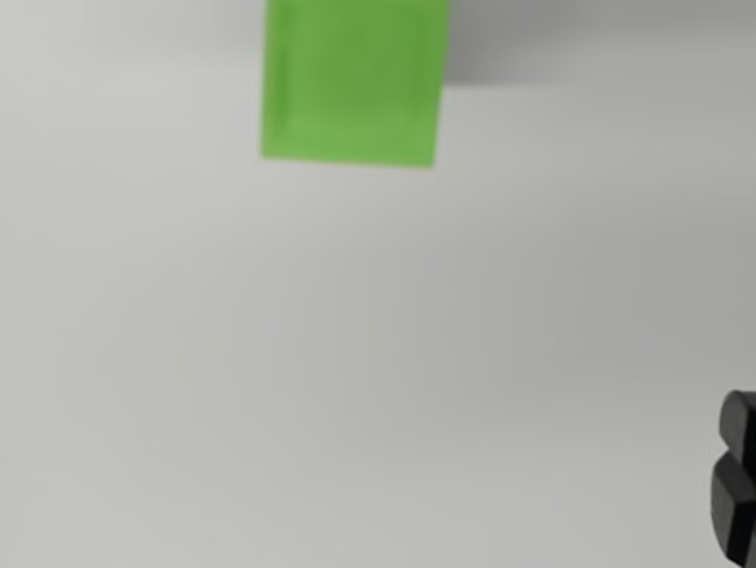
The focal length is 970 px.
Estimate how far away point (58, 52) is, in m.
0.394
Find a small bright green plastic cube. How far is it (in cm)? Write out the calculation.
Pixel: (357, 31)
Edge pixels: (264, 55), (444, 65)
Size in pixels = √((444 − 264)² + (65 − 55)²) = 180 px
Actual size ≈ 5.3 cm
Distance from the camera = focal length × actual size ÷ size in pixels = 970 × 5.3 ÷ 180 = 28.6 cm
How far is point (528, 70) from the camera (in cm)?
39.5
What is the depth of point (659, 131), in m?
0.403
